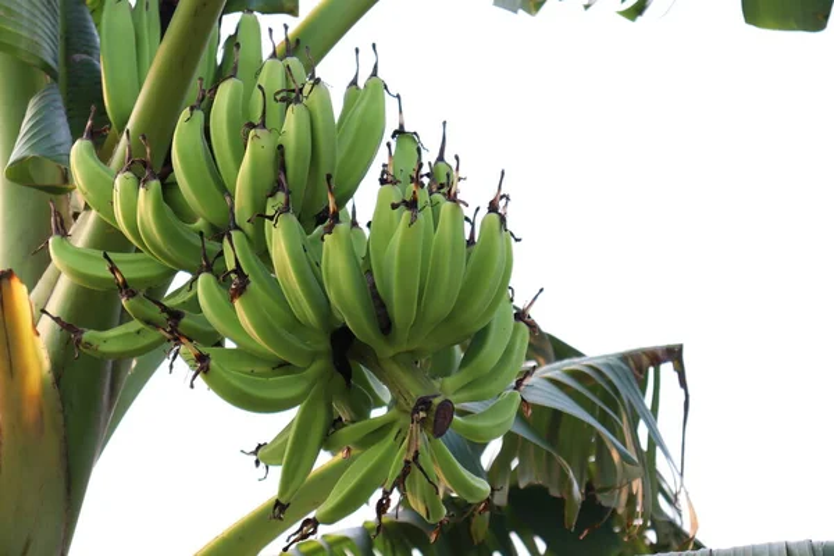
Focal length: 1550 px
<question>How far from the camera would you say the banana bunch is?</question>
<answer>About 1.38 m</answer>
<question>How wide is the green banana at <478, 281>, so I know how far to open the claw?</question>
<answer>About 0.04 m</answer>
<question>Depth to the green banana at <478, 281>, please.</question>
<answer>About 1.41 m</answer>
